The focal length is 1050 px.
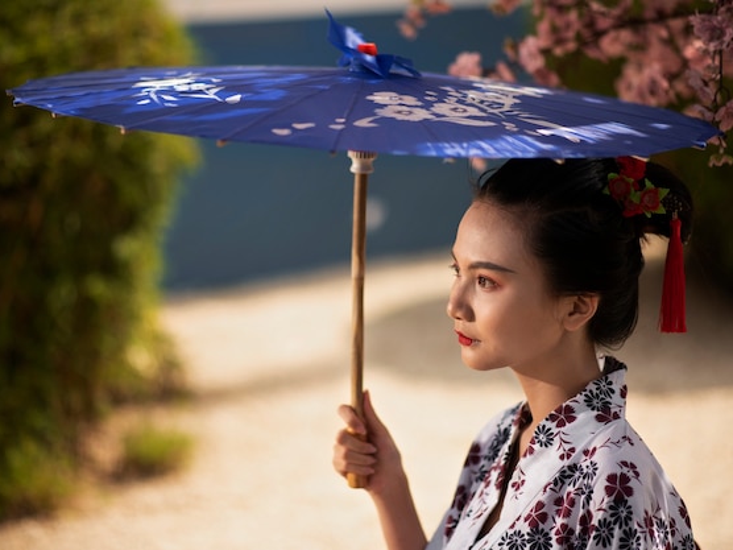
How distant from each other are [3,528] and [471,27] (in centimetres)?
694

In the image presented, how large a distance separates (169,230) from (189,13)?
2.03 m

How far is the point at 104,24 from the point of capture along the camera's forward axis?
155 inches

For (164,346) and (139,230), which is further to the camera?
(164,346)

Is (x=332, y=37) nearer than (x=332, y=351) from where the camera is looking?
Yes

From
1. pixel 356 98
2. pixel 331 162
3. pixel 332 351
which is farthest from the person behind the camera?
pixel 331 162

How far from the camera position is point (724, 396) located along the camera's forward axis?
4.93 metres

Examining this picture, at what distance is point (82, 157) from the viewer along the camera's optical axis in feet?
12.7

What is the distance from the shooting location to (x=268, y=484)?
14.5 ft

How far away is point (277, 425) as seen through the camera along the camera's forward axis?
5050 millimetres

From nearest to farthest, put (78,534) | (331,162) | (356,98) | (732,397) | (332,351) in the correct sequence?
(356,98) < (78,534) < (732,397) < (332,351) < (331,162)

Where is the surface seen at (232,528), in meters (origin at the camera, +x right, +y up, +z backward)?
(-0.51, -0.97, -4.01)

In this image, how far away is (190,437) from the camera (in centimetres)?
477

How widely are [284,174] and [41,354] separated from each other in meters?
4.91

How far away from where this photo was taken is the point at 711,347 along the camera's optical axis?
5545 mm

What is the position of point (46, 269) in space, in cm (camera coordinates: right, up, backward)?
(-121, 2, -397)

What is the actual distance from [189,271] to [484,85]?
6.08 metres

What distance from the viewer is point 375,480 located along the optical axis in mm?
2135

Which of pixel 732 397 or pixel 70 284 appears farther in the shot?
pixel 732 397

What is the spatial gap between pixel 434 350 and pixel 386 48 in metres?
4.02

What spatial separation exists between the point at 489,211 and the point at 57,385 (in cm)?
275

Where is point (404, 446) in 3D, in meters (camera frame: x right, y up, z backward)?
(0.17, -0.77, -4.72)

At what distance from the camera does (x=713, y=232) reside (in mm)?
5799
